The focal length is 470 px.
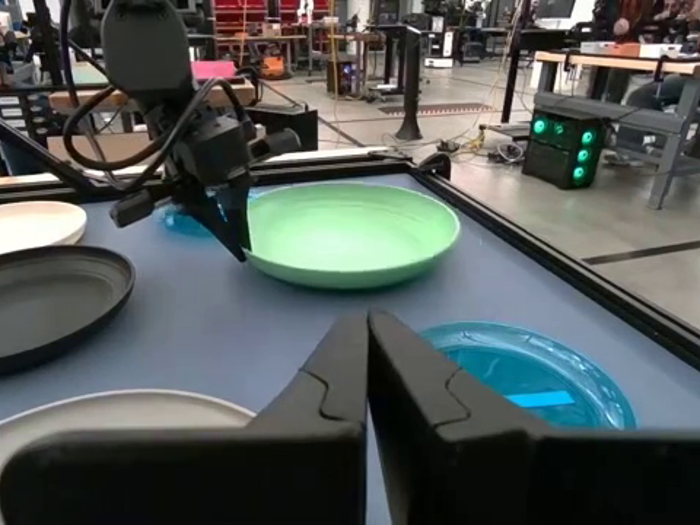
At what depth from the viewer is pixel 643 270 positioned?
2.52 meters

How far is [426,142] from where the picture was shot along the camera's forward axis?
169.31 inches

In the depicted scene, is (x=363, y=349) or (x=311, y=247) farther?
(x=311, y=247)

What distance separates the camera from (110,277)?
472 millimetres

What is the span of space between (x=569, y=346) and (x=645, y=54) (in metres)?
2.93

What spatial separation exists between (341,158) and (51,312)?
1.909 feet

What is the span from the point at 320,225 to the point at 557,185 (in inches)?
136.42

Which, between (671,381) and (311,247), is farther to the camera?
(311,247)

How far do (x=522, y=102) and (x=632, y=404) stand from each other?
4.97 metres

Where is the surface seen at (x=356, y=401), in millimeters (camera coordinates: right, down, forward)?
(1, 19, 64)

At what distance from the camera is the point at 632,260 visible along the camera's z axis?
2622 millimetres

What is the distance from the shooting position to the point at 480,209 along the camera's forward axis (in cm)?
65.8

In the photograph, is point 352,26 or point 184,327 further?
point 352,26

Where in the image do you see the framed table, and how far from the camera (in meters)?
[667,343], 0.402 meters

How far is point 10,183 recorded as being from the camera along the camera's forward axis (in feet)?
2.39

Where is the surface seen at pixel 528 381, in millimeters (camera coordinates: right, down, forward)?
(129, 87, 350)

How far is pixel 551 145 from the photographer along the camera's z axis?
3651 mm

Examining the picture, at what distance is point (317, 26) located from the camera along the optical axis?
4939 millimetres
